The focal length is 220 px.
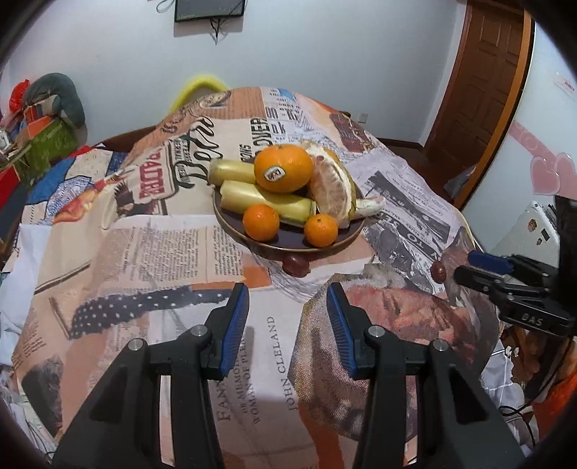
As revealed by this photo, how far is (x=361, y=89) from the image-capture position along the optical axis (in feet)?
4.640

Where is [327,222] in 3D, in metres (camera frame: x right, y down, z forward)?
(0.037, -0.010, 0.215)

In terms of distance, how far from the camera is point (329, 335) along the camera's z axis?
0.167 metres

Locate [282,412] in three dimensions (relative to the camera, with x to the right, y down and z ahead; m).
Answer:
(-0.005, 0.125, 0.117)

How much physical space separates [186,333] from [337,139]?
495 mm

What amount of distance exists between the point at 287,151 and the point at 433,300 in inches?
8.71

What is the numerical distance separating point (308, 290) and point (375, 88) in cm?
186.2

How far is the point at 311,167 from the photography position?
0.742 feet

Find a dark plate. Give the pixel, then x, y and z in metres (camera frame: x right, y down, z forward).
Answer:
(335, 247), at (0.047, 0.015, 0.225)

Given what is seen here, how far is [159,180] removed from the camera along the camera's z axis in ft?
0.951

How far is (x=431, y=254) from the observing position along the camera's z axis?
0.807 ft

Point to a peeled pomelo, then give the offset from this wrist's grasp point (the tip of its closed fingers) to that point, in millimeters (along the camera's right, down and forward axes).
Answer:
(330,187), offset (45, -84, 106)

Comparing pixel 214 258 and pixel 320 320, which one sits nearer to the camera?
pixel 320 320

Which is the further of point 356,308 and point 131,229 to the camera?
point 131,229

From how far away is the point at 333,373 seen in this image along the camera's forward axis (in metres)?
0.143

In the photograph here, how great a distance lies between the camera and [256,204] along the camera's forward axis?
0.232 m

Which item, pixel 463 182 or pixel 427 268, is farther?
pixel 463 182

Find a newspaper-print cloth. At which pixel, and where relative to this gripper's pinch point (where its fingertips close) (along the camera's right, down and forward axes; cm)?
[180,252], offset (-11.1, -1.4, 7.6)

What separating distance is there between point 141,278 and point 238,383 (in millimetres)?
130

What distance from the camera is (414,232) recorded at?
0.274 metres

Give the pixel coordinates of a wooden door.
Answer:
(479, 79)
